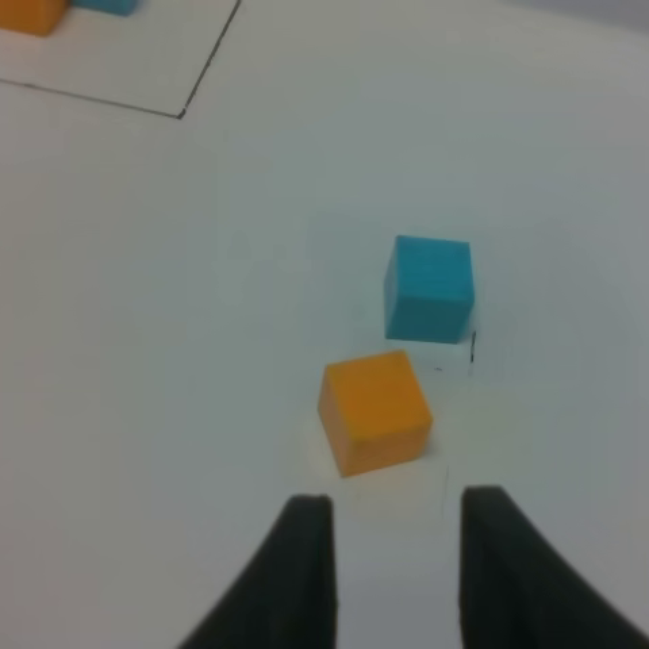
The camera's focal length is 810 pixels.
### Estimate the width of the orange cube located at 373,413: is it above 3.4cm?
yes

### To get to the drawn rectangle, which way along the depth axis does the orange cube located at 373,413 move, closer to the camera or farther from it?
farther

### Moving the orange cube located at 373,413 toward the drawn rectangle: is that a move to the left or to the right in this view?
left

### On the screen, to get to the orange cube located at 373,413, which vertical direction does the drawn rectangle need to take?
down

### To place the blue cube located at 427,287 at the drawn rectangle, would a person move it down or up in the picture?
up

### Imagine someone sliding the drawn rectangle over to the blue cube located at 427,287. Right or left, in the image?
right

